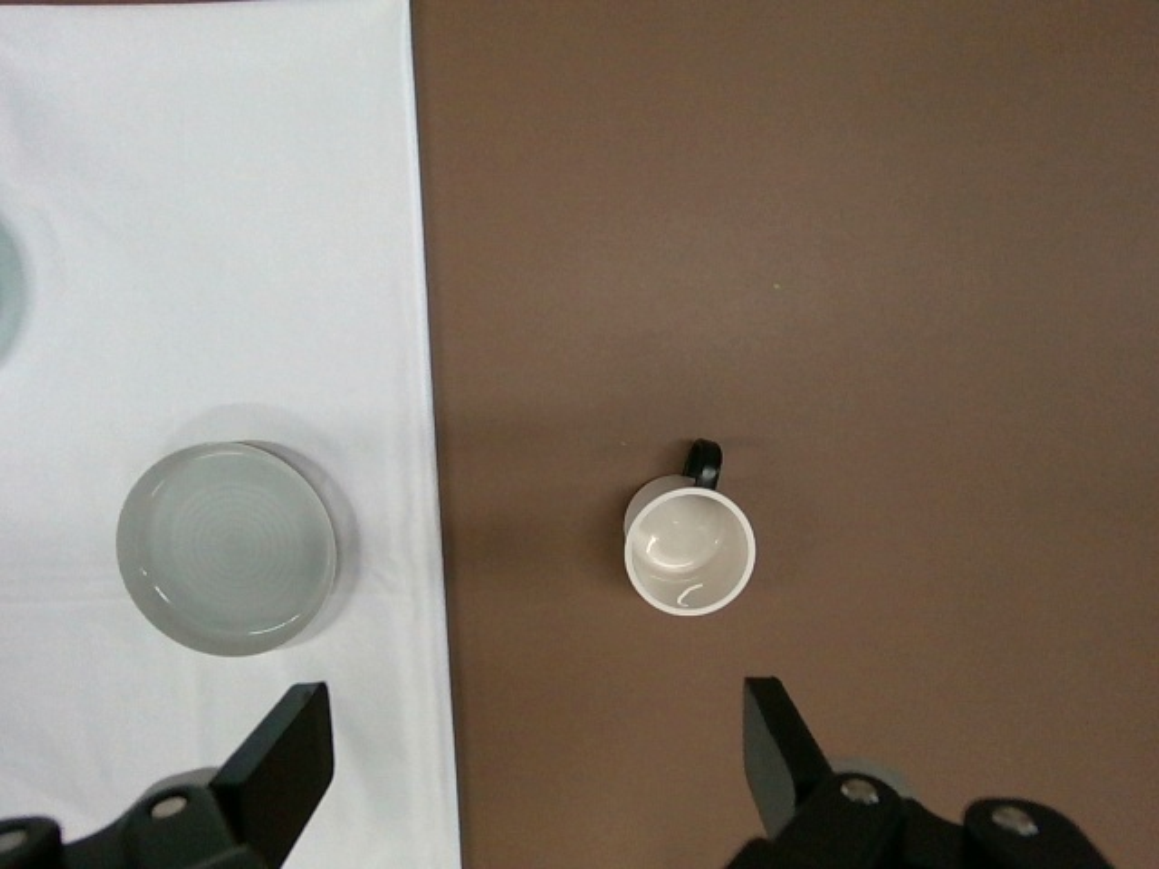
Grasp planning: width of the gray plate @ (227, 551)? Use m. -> 0.184 m
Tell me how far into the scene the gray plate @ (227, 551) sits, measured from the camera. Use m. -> 0.595 m
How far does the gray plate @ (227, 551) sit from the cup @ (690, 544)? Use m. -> 0.394 m
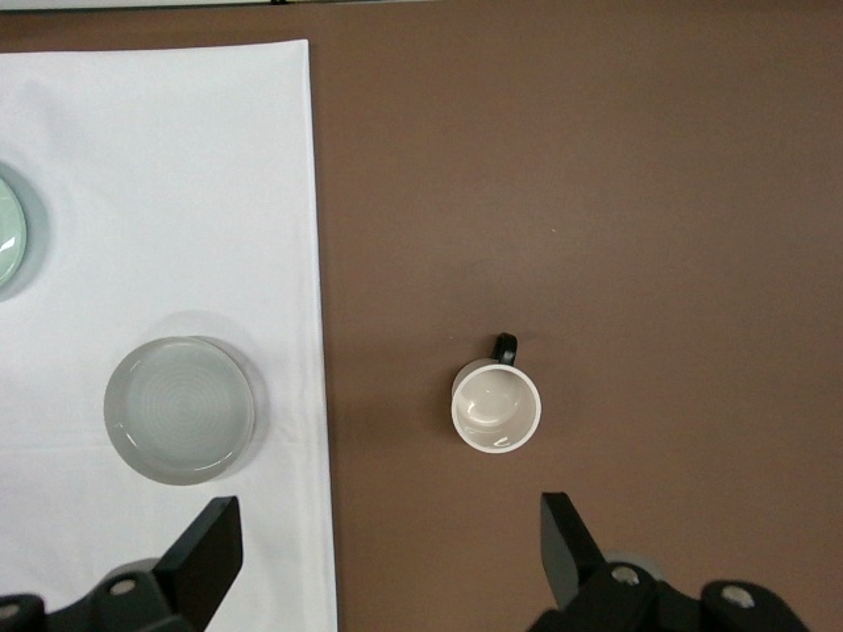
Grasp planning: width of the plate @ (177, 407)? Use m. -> 0.184 m
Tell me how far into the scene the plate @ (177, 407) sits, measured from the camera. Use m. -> 0.627 m
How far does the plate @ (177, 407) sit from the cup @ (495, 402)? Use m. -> 0.393 m
